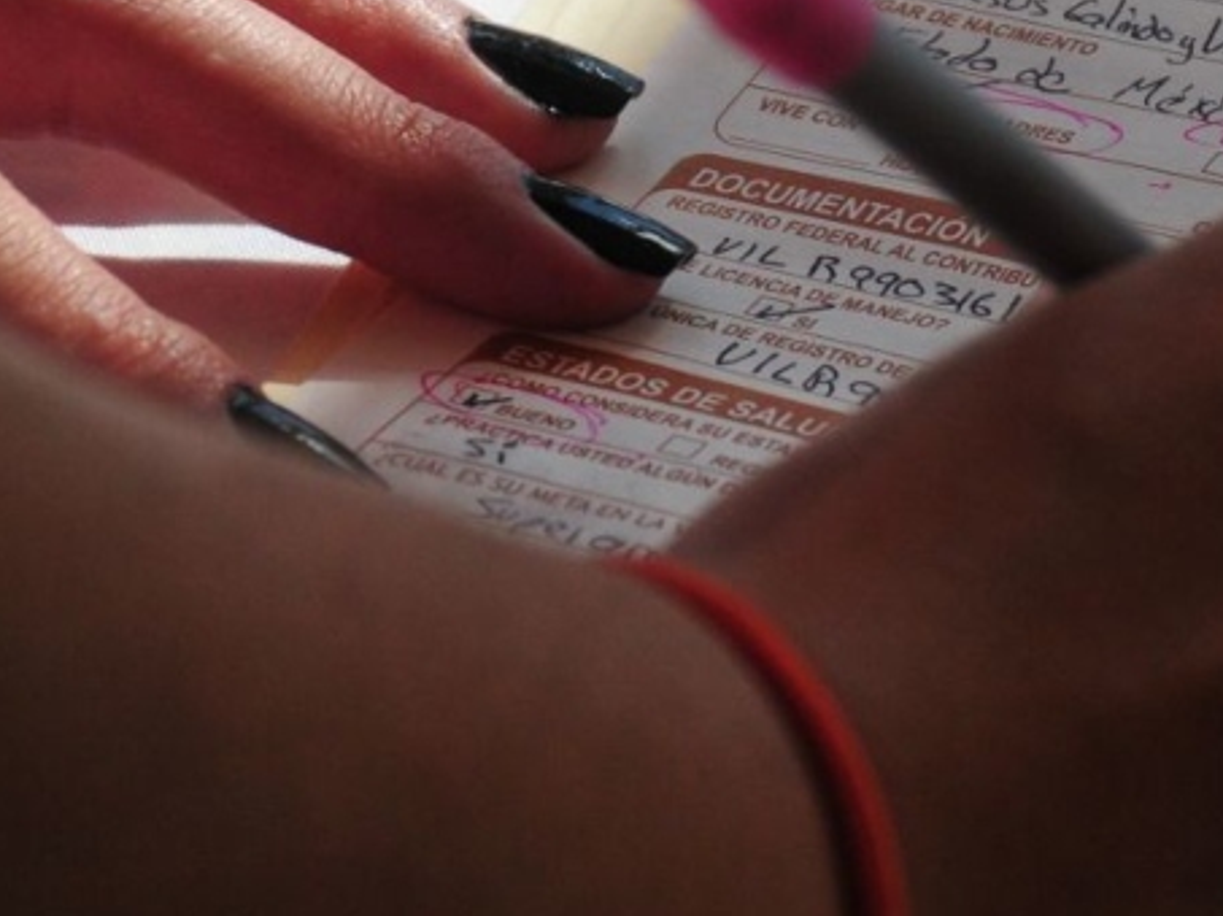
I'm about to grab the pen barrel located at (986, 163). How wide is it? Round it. About 1 centimeter
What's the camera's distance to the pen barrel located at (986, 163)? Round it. About 40 centimeters
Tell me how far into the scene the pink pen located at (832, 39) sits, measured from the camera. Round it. About 39 centimeters
